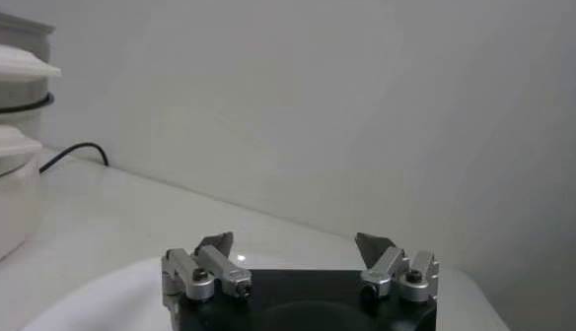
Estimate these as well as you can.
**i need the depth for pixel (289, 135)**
Roughly 51.2 centimeters.

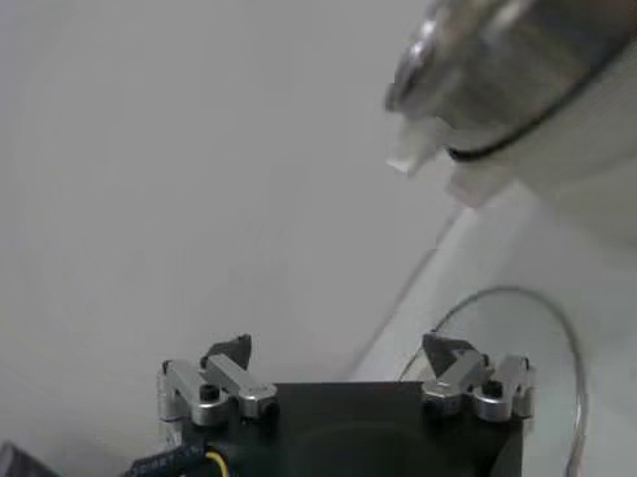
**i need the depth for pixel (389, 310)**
Roughly 71.6 centimeters.

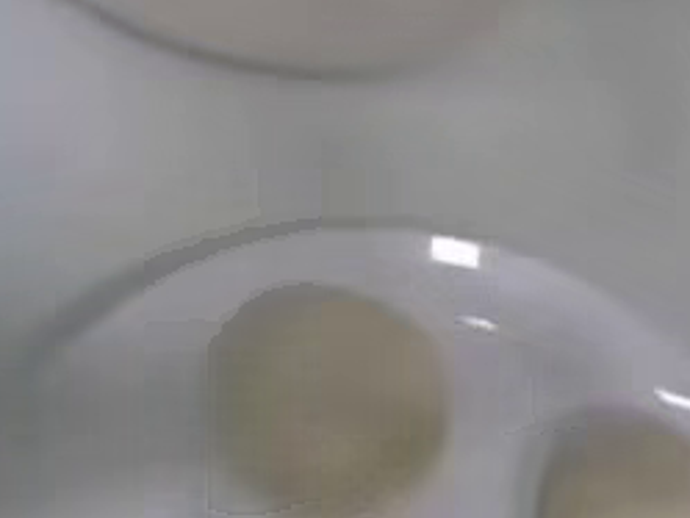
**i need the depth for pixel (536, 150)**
Roughly 40.6 centimeters.

